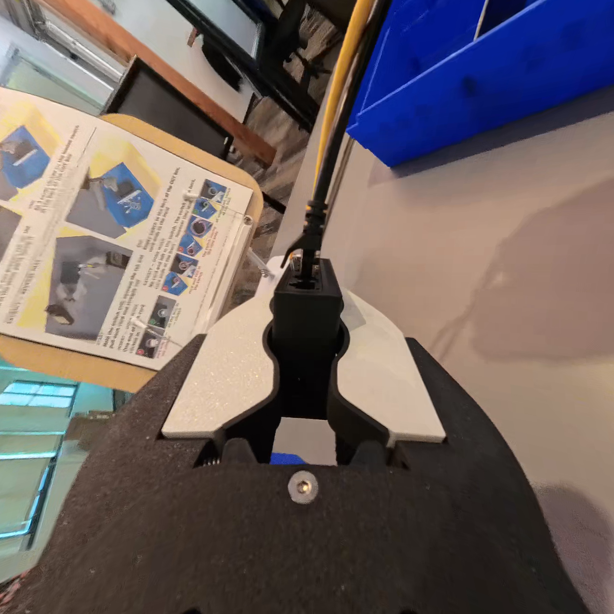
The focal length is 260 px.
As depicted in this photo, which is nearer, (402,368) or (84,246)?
(402,368)

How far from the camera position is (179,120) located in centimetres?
77.7

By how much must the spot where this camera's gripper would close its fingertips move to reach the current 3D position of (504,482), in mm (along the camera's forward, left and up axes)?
(-90, -43, -45)

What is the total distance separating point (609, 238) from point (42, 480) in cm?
545.6

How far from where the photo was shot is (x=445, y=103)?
10.36 inches

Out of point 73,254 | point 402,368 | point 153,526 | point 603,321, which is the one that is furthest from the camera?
point 73,254

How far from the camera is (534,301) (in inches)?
8.21

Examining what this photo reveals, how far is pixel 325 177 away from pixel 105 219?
1.164ft

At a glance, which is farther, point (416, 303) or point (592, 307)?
point (416, 303)

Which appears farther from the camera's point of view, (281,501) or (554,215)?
(554,215)

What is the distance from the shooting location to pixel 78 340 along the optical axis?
31.5 cm

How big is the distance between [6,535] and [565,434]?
15.411 feet

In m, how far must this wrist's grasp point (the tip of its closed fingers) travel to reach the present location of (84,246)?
0.333

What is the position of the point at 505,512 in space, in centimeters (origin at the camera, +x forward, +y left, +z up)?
(5.0, -3.8, -4.0)

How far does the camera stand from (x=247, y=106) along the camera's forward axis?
4499mm

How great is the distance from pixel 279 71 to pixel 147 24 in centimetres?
331.0

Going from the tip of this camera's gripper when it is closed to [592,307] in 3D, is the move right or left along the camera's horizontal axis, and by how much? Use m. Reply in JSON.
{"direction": "right", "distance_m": 0.204}

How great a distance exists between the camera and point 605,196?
0.644 ft

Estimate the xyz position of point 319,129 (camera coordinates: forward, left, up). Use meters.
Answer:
(0.610, -0.031, 0.421)

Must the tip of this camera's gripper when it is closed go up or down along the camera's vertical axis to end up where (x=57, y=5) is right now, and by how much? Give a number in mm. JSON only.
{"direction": "up", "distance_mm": 2149}

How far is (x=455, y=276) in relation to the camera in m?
0.263

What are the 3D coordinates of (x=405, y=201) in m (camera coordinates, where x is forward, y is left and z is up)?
(0.343, -0.132, 0.140)

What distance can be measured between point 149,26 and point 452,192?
562.3cm

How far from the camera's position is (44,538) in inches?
104.76

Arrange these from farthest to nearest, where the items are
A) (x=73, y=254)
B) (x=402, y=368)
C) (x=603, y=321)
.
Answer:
(x=73, y=254)
(x=603, y=321)
(x=402, y=368)

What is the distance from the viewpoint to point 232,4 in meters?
0.736
